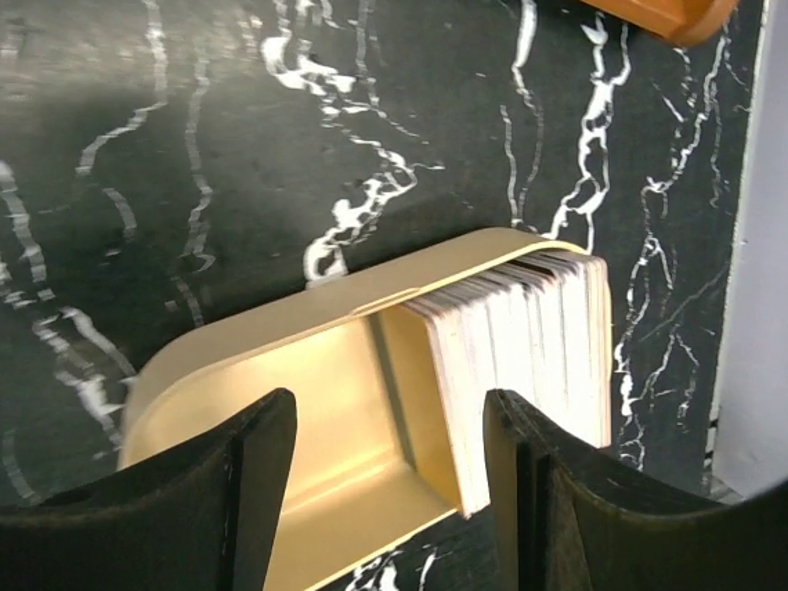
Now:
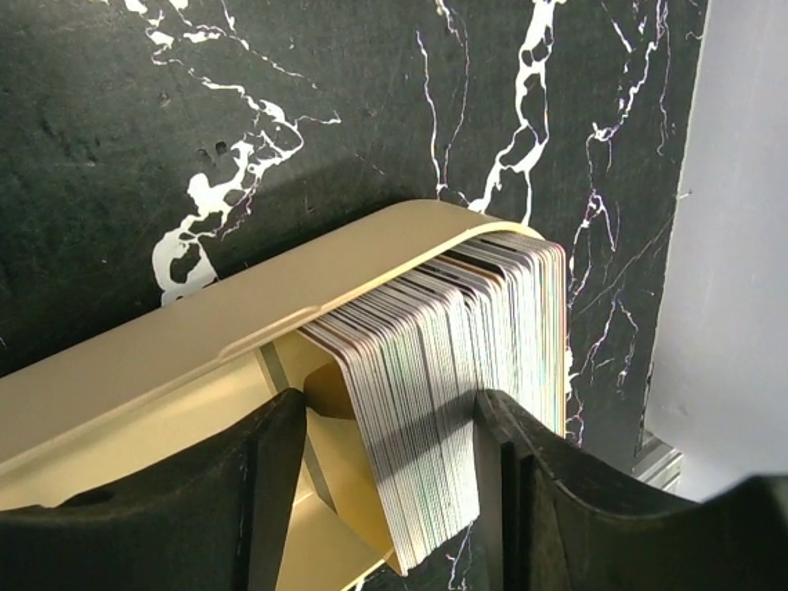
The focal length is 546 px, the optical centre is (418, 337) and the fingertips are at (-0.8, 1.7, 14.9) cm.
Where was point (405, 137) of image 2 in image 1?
[490, 182]
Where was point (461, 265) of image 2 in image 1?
[524, 270]
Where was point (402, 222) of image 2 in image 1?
[483, 239]
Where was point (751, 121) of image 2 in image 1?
out of view
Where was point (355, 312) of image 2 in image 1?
[443, 294]
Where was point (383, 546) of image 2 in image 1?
[452, 492]
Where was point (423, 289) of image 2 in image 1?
[493, 283]
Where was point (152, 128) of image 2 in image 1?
[317, 167]
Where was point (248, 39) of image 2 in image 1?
[385, 111]
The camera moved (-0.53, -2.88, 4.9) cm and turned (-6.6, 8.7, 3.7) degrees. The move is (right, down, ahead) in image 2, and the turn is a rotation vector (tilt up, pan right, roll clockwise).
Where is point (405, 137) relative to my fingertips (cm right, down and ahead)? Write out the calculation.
Same point in image 1: (490, 182)
Lens distortion: small
Corrected for the turn = (490, 182) rotated by (6.6, -8.7, -3.7) degrees = (395, 111)
Disparity in y = 111 - 137 = -26 px
Pixels from centre = 111 - 337 = -226 px
Depth = (focal length * move down - pixels from centre * move ahead) / disparity = (546 * (-2.88) - (-226) * 4.9) / (-26) = (-1572.48 - (-1107.4)) / (-26) = -465.08 / (-26) = 17.9 cm
Right of the camera = (x - centre x) * depth / focal length = (405 - 418) * 17.9 / 546 = -0.4 cm
Down from the camera = (y - centre y) * depth / focal length = (137 - 337) * 17.9 / 546 = -6.6 cm
Offset = (right, down, depth) - fingertips = (-0.4, -6.6, 17.9) - (-0.8, 1.7, 14.9) = (0.4, -8.3, 3.0) cm
If I closed now, would that point be between the fingertips? no
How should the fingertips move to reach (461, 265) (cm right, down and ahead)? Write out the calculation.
Same point in image 1: (524, 270)
Lens distortion: small
Corrected for the turn = (524, 270) rotated by (6.6, -8.7, -3.7) degrees = (435, 202)
Disparity in y = 202 - 265 = -63 px
Pixels from centre = 202 - 337 = -135 px
Depth = (focal length * move down - pixels from centre * move ahead) / disparity = (546 * (-2.88) - (-135) * 4.9) / (-63) = (-1572.48 - (-661.5)) / (-63) = -910.98 / (-63) = 14.5 cm
Right of the camera = (x - centre x) * depth / focal length = (461 - 418) * 14.5 / 546 = 1.1 cm
Down from the camera = (y - centre y) * depth / focal length = (265 - 337) * 14.5 / 546 = -1.9 cm
Offset = (right, down, depth) - fingertips = (1.1, -1.9, 14.5) - (-0.8, 1.7, 14.9) = (1.9, -3.6, -0.4) cm
If I closed now, would that point be between the fingertips? no
